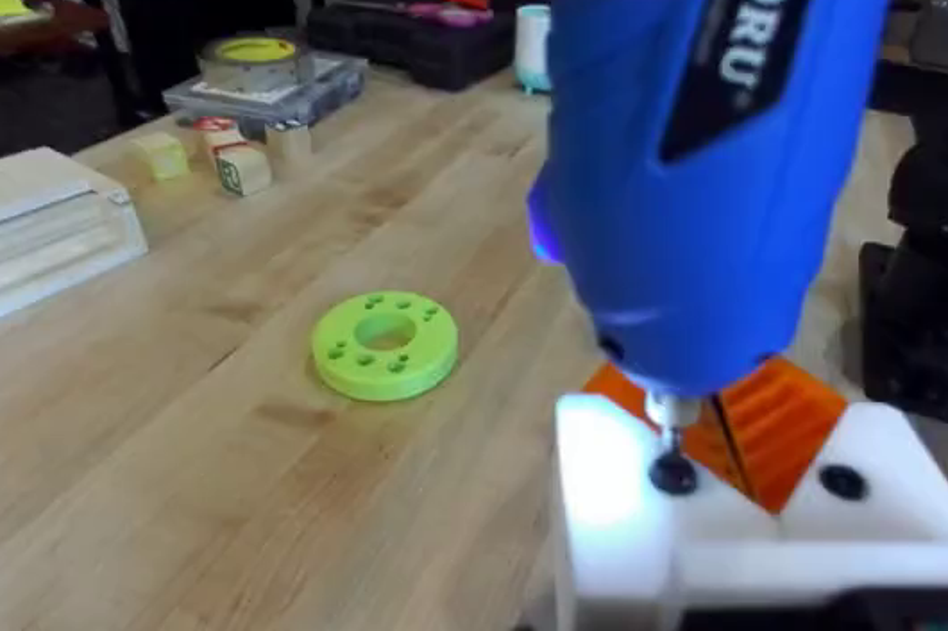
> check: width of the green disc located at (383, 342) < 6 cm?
no
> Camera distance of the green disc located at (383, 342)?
That's 41.6 cm.
